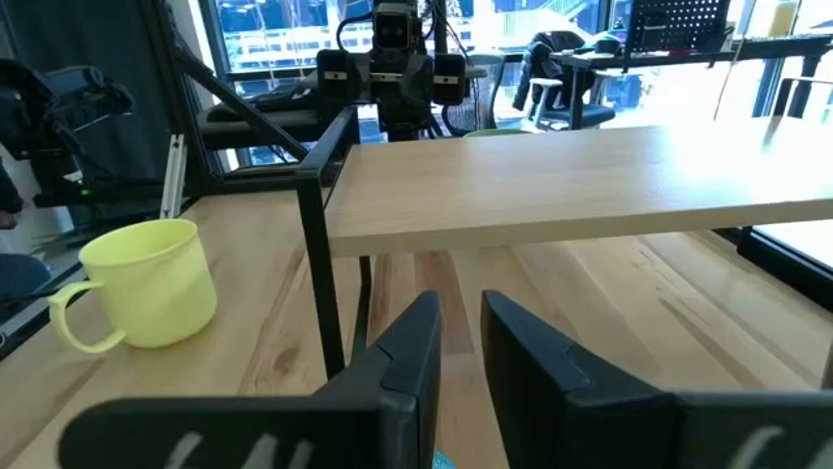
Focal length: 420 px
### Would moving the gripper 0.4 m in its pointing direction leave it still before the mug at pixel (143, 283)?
No.

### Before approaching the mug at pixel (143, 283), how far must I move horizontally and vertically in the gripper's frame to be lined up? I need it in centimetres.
left: 23.3 / down: 9.6

